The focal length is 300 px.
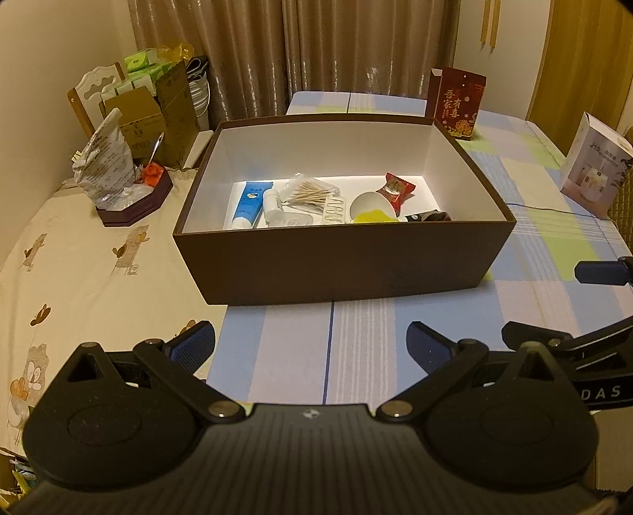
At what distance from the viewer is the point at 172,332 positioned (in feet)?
1.92

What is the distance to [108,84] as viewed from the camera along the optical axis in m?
0.94

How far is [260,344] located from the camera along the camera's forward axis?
29.4 centimetres

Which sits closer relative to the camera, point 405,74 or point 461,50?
point 461,50

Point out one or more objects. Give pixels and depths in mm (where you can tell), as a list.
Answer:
- white product box [593,173]
- red snack packet [398,190]: 414 mm
- red gift box [459,103]: 507 mm
- dark packet [429,216]
- silver bag [129,198]: 815 mm
- blue tube [249,204]: 410 mm

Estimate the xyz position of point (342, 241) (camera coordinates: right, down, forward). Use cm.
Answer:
(2.8, -1.0, 25.5)

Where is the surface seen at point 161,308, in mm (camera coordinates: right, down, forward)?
(-353, 131, 625)

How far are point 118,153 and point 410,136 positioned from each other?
3.093 feet

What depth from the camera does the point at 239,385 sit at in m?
0.27

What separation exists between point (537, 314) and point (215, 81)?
1.74m

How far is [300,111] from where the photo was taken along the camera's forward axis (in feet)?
2.13

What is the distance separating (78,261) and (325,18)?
1.53 metres

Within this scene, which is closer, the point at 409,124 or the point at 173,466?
the point at 173,466

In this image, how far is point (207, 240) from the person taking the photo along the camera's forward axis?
0.813ft

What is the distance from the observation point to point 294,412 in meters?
0.06

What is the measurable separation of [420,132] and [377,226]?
0.867 feet

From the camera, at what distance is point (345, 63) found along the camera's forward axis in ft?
4.44

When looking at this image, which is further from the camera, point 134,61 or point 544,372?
point 134,61
